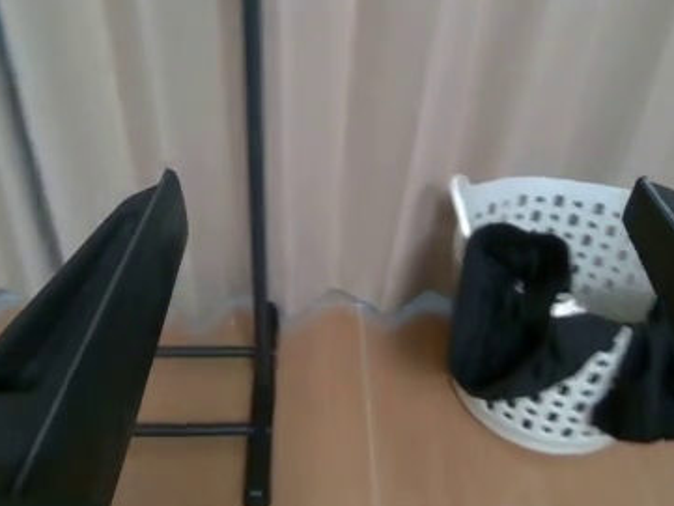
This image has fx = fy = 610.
The z-distance from the camera to point <30, 23> is 82.5cm.
The extra depth of point <346, 254> over point <53, 12> is 36.3cm.
Out of point <180, 394> and point <533, 62>, the one further from the camera is point <180, 394>.
The distance between the lens and point <592, 118> is 99.0cm.
Point <540, 101> sits 95.8cm from the camera.
The direct distance between point <30, 23> and point <180, 394> works out to 62.4cm.
